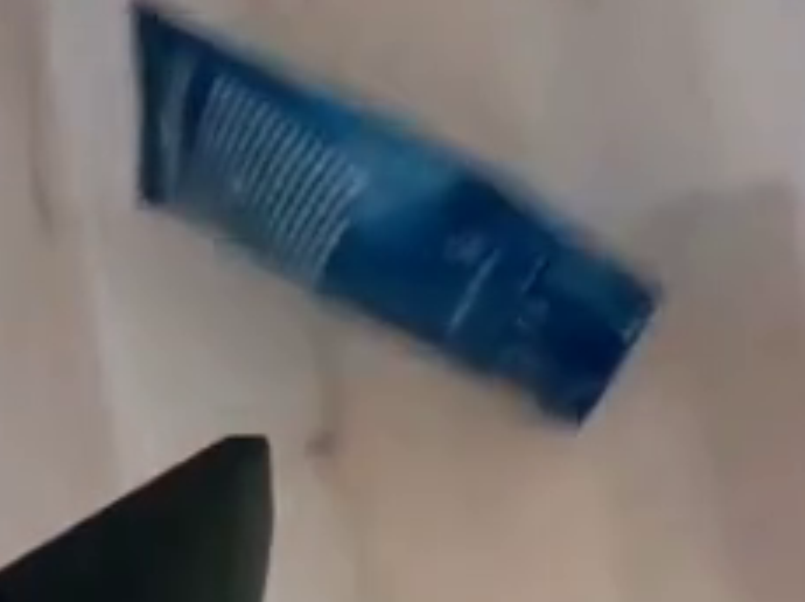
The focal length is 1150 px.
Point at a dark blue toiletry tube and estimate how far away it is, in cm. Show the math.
Location: (302, 173)
Opposite edges: (140, 96), (629, 347)
Size in pixels = √((629 - 140)² + (347 - 96)²) = 550 px
True size ≈ 9.5 cm
Distance from the camera = focal length · true size / size in pixels = 1150 · 9.5 / 550 = 19.9 cm
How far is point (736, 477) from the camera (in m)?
0.20
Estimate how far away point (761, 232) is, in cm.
19.9
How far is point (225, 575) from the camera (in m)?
0.09
